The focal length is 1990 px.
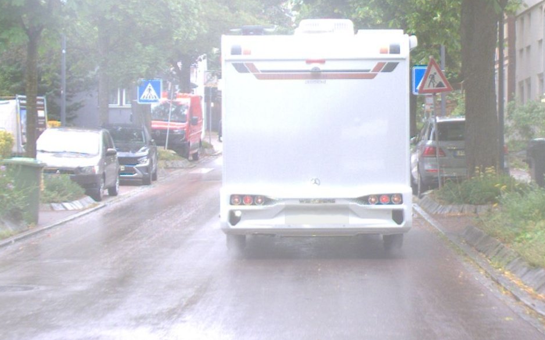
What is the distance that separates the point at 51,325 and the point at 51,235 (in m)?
13.2

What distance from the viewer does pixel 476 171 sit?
4114cm

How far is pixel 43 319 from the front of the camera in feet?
51.7

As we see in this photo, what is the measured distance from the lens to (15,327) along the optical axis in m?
15.3

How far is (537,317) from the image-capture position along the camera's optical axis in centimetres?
1602

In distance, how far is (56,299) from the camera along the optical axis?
1779 cm

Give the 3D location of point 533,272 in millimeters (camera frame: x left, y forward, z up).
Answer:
(-2640, 20059, -1030)

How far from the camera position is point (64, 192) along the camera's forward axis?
37086 mm

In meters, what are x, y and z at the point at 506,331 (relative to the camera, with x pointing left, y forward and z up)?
(-1.70, 14.42, -1.17)

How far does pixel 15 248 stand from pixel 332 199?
16.6 feet

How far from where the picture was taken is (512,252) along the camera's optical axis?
73.6 ft

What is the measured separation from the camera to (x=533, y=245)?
67.3 ft

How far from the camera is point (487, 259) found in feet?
75.7

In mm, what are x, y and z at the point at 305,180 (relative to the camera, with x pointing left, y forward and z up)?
(-385, 22816, -122)

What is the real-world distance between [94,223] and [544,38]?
4222 centimetres

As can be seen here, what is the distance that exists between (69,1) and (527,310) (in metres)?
24.0

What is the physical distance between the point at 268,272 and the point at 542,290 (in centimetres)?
383
